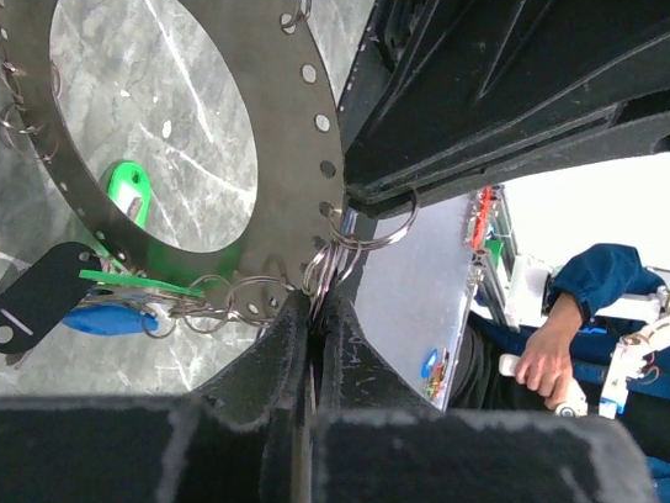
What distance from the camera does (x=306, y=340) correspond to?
0.11 meters

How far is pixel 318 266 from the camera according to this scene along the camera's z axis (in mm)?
139

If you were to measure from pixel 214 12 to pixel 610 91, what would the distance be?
0.09m

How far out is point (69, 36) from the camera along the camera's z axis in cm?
20.9

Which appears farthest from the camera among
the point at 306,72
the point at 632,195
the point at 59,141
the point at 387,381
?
the point at 632,195

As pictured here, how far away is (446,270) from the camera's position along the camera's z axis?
2.380ft

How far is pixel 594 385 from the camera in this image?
0.97m

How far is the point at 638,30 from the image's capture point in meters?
0.12

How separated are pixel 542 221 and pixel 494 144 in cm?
202.0

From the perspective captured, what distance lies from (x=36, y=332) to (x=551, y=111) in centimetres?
18.8

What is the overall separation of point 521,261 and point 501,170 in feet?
3.39

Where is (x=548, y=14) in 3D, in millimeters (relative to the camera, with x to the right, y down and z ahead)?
(53, -59, 129)

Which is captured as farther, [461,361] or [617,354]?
[461,361]

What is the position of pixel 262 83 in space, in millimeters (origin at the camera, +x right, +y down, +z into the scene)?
(-17, -40, 127)

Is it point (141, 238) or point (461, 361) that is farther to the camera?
point (461, 361)

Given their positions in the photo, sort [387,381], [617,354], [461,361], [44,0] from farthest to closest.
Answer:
[461,361]
[617,354]
[44,0]
[387,381]

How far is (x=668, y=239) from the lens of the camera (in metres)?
2.01

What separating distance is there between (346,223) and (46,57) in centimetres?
11.8

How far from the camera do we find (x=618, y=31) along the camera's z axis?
4.66 inches

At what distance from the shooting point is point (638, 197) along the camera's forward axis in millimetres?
1781

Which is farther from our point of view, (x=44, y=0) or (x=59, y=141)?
(x=59, y=141)

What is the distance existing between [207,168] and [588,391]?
91.6 centimetres

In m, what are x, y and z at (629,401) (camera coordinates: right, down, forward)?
(0.556, 0.282, 0.986)
